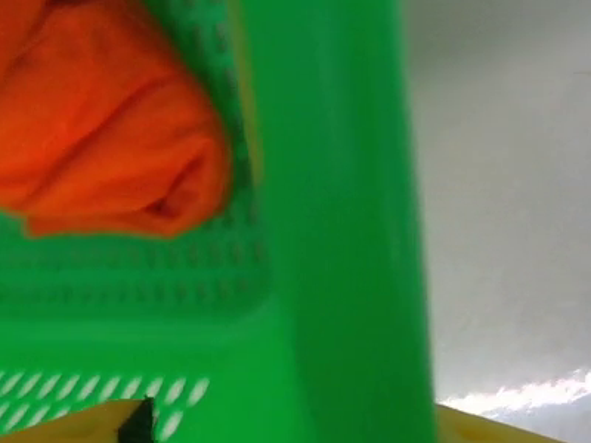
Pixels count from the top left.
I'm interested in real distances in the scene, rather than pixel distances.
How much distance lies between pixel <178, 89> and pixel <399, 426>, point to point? 9.5 cm.
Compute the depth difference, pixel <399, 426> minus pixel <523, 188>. -8.2 cm.
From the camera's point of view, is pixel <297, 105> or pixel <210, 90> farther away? Pixel <210, 90>.
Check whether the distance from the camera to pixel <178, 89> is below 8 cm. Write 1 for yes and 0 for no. 0
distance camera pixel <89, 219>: 14.9 cm.
